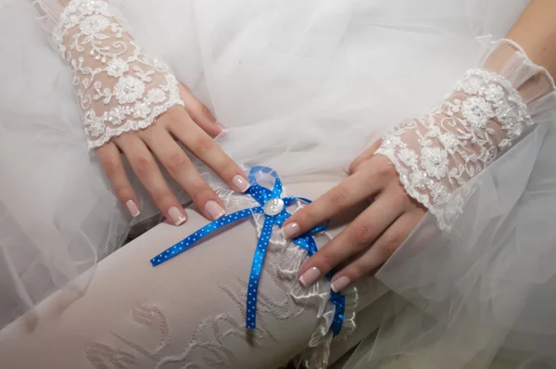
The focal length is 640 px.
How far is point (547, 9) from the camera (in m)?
0.51
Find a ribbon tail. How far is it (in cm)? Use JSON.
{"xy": [258, 272], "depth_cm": 46.6}
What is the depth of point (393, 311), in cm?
53.8
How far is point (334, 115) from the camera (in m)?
0.52
